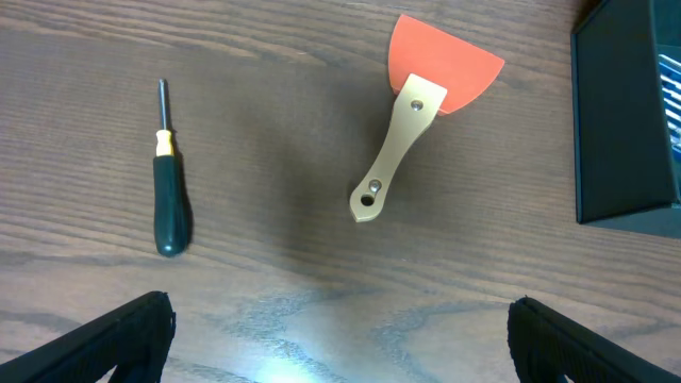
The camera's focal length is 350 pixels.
Q: If someone said the camera shows the screwdriver at (x=171, y=223) on the gripper's right, would you agree or disagree?
A: Disagree.
Q: Tap the screwdriver at (x=171, y=223) on its side farthest from the scraper at (x=443, y=70). Does it scoot left or right as the camera sees it?
A: Right.
Q: To move the scraper at (x=443, y=70) toward the frame edge it is already nearest, should the wrist yaw right or left?
A: Left.
